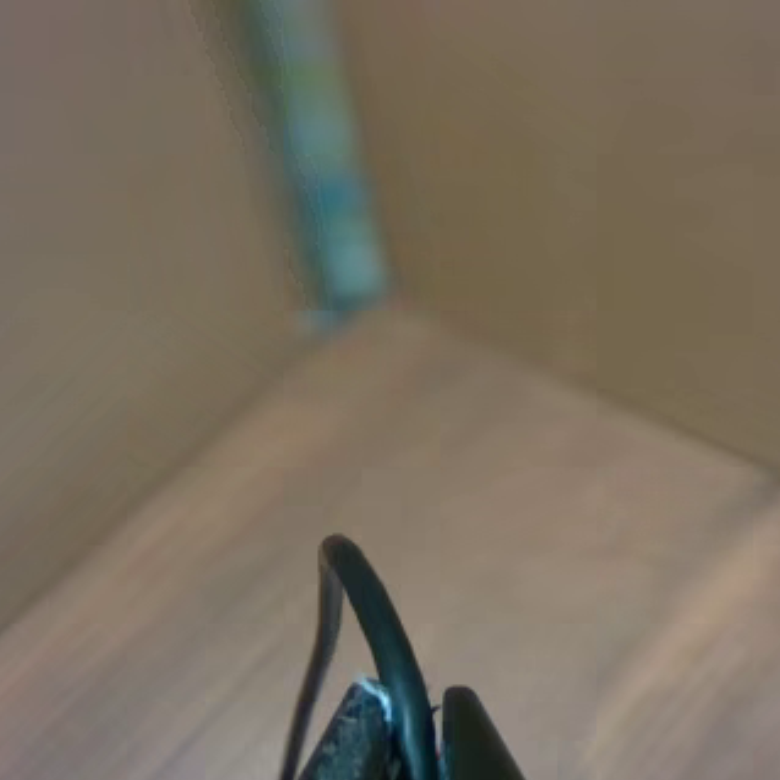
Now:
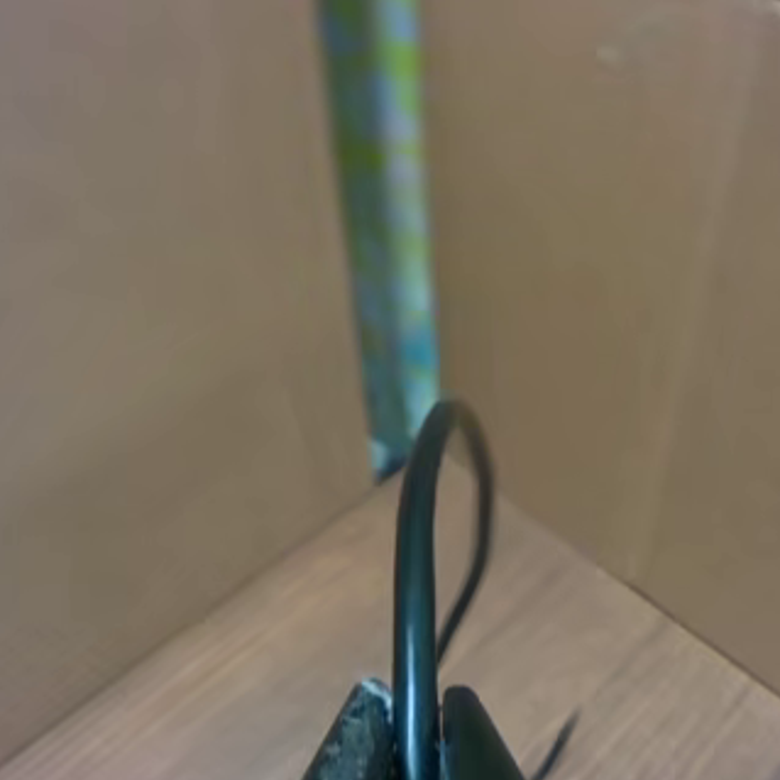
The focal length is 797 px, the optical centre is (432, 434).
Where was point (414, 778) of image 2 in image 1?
on the gripper
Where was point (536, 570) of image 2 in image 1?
[481, 389]
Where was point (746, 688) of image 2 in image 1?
[690, 455]
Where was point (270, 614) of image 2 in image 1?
[230, 469]
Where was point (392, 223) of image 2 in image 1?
[285, 56]
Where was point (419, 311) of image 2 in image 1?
[332, 152]
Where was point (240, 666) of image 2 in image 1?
[208, 518]
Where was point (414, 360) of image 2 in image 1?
[331, 206]
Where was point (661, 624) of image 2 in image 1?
[605, 415]
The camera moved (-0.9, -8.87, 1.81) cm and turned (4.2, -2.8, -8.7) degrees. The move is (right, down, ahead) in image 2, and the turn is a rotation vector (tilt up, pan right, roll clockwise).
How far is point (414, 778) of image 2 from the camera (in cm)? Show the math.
In image 1: it moves with the camera, so can't triangulate
Depth by eye ≈ 7.4 cm
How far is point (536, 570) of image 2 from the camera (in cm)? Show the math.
In image 1: (481, 389)
Lens distortion: small
Corrected for the turn = (481, 389) rotated by (-4.2, 2.8, 8.7) degrees = (522, 458)
Parallax in y = 458 - 570 = -112 px
Pixels from centre = 458 - 434 = 24 px
Depth = (focal length × move down - pixels from centre × move ahead) / parallax = (797 × (-8.87) - 24 × 1.81) / (-112) = (-7069.39 - 43.44) / (-112) = -7112.83 / (-112) = 63.5 cm
